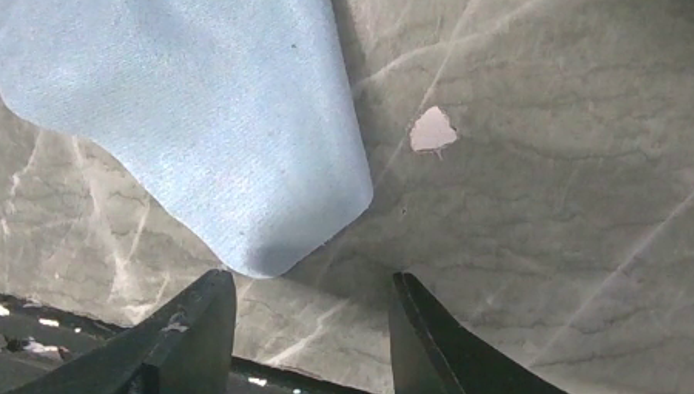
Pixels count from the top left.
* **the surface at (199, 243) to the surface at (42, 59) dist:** 5.5 cm
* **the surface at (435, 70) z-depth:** 12.9 cm
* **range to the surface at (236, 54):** 13.5 cm
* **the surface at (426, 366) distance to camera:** 9.1 cm
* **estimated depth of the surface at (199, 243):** 16.3 cm
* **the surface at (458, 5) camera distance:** 12.2 cm
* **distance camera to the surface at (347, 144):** 13.7 cm
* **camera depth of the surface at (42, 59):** 14.9 cm
